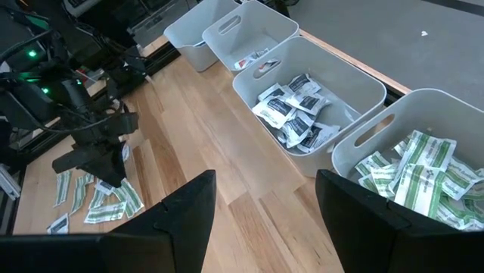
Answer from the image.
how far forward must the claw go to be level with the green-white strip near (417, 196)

4.2 in

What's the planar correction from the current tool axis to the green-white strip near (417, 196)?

right: 6.1 in, down: 3.3 in

